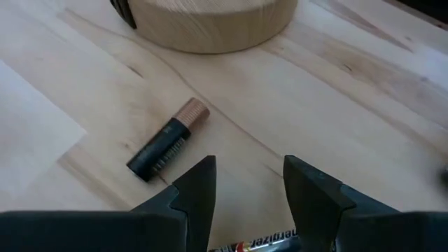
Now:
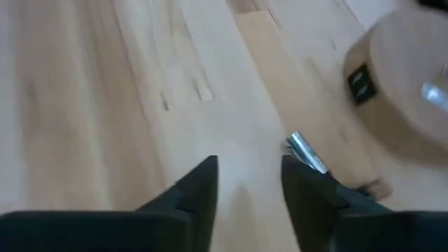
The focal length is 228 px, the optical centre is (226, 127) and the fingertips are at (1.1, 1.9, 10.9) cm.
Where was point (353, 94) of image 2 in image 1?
[122, 16]
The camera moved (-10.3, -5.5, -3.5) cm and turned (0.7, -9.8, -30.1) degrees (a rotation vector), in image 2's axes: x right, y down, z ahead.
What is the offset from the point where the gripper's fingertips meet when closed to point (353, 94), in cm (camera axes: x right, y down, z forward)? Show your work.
Same point in image 1: (122, 16)
Lens distortion: small
Corrected for the turn = (122, 16) rotated by (-0.7, 9.8, 30.1) degrees = (229, -2)
Parallax in x = 229 - 353 = -124 px
Pixels from centre = 229 - 226 = 3 px
Depth = (focal length · move right - pixels from centre · move ahead) / parallax = (228 · (-10.3) - 3 · (-3.5)) / (-124) = (-2348.4 - (-10.5)) / (-124) = -2337.9 / (-124) = 18.9 cm
Right of the camera = (x - centre x) · depth / focal length = (353 - 226) · 18.9 / 228 = 10.5 cm
Down from the camera = (y - centre y) · depth / focal length = (94 - 127) · 18.9 / 228 = -2.7 cm
From the fingertips = (right, down, depth) - fingertips = (10.5, -2.7, 18.9) - (1.1, 1.9, 10.9) = (9.4, -4.6, 8.0) cm
Between the fingers? no
